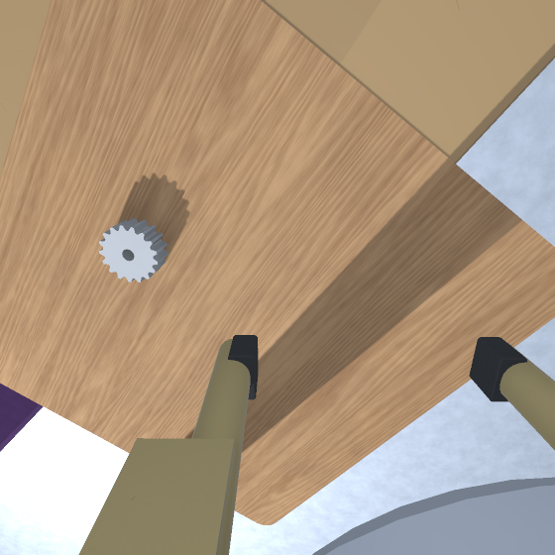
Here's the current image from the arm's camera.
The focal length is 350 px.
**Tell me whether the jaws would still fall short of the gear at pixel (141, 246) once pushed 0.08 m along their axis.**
yes

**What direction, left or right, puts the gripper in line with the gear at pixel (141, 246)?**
left

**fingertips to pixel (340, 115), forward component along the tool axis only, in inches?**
roughly 5.6 in

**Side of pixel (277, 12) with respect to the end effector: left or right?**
left

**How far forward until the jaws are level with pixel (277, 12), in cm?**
roughly 14.3 cm

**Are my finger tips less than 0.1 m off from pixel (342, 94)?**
no

